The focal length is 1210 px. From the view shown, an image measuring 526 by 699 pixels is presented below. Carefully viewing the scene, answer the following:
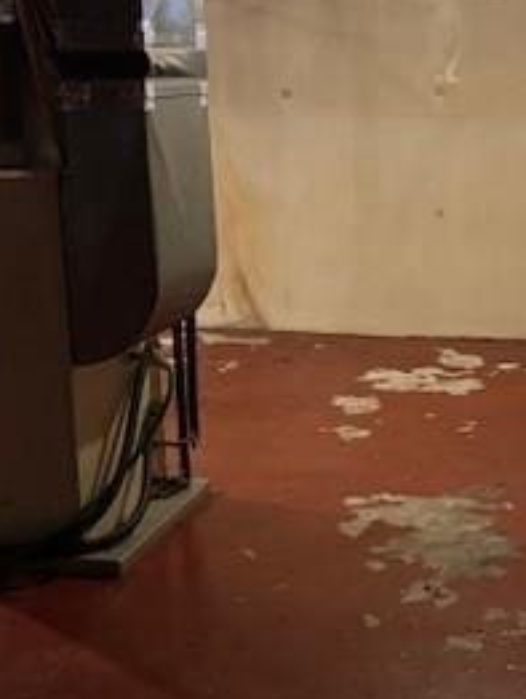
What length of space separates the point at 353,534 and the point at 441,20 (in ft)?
11.3

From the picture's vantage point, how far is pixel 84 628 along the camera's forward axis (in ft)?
10.8

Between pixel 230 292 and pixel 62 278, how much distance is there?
349 centimetres

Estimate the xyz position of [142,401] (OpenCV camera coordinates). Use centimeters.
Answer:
(-37, 16, 384)

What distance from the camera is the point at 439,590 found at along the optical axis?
133 inches

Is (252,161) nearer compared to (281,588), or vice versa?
(281,588)

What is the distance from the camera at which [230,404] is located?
17.6 feet

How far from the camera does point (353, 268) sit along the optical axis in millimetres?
6651

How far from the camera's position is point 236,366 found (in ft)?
19.8

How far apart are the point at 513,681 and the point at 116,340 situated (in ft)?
4.65

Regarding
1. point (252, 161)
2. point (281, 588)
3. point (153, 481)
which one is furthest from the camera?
point (252, 161)

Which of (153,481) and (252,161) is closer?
(153,481)

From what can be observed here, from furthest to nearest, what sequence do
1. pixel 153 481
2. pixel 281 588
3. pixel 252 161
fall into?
pixel 252 161 > pixel 153 481 > pixel 281 588

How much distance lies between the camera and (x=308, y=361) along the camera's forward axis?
6.10 meters

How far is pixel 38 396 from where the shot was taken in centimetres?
352

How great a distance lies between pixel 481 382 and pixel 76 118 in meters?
2.86

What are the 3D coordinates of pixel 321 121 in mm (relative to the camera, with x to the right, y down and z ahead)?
(321, -1229, 6552)

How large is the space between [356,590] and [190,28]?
1674 mm

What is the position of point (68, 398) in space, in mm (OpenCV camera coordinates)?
(-551, 142, 3507)

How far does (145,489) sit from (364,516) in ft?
2.36

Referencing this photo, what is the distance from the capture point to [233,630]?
3199 millimetres

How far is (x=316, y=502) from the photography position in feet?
13.5
